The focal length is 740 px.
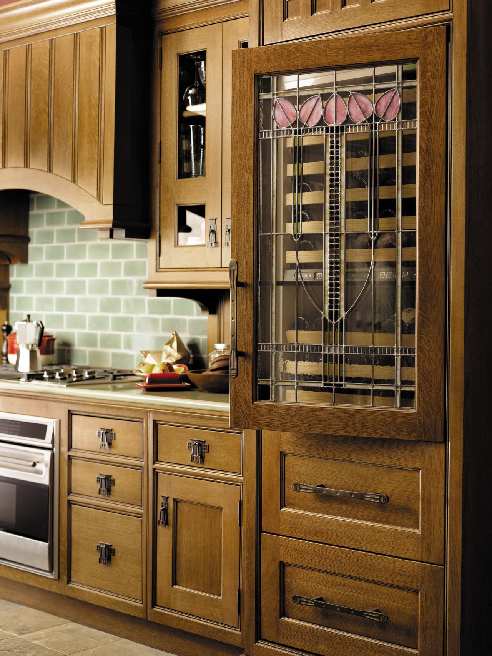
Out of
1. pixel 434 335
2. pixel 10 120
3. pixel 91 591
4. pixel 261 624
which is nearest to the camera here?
pixel 434 335

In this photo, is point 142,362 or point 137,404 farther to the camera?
point 142,362

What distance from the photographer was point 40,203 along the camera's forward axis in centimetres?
407

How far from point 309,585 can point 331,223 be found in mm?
1141

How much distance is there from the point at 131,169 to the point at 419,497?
1.87 metres

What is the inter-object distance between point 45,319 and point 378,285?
7.98ft

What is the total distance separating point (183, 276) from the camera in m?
3.11

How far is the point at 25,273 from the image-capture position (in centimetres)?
418

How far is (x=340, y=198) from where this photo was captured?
7.30ft

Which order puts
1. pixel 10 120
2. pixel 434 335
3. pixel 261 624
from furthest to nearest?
1. pixel 10 120
2. pixel 261 624
3. pixel 434 335

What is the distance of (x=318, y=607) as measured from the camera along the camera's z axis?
233cm

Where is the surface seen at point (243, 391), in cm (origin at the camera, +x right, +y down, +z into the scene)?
(-1, 19, 228)

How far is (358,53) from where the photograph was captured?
209 cm

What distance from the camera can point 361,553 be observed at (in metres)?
2.25

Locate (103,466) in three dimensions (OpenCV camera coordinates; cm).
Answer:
(-56, 54, 292)

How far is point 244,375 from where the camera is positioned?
228 cm

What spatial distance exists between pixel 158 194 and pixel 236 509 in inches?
55.7

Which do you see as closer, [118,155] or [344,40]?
[344,40]

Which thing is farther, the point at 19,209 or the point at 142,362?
the point at 19,209

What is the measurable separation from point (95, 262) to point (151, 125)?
2.91 feet

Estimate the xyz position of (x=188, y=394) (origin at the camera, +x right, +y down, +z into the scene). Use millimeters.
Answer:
(-222, 257, 2871)

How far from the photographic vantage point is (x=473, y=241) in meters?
2.06

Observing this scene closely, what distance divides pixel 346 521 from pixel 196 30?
2062 mm
